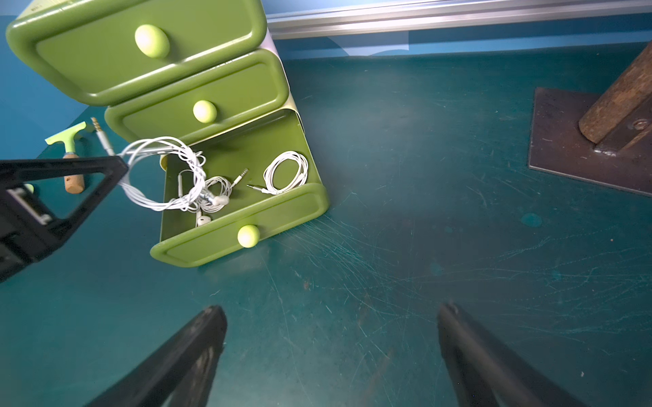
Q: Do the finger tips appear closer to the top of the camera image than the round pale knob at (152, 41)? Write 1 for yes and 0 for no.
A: 0.
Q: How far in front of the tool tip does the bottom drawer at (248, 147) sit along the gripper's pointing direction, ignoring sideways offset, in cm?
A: 30.6 centimetres.
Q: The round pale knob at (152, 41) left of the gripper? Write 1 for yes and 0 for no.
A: 1
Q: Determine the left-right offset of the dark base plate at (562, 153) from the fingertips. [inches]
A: Right: 11.7 inches.
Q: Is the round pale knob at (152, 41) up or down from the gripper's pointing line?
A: Up.
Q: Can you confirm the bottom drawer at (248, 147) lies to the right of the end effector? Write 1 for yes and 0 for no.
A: 0
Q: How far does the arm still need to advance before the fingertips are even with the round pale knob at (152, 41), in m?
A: 0.162 metres.
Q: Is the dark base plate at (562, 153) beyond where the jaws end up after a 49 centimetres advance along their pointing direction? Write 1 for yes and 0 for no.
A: 0
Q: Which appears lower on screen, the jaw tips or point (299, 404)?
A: Point (299, 404).
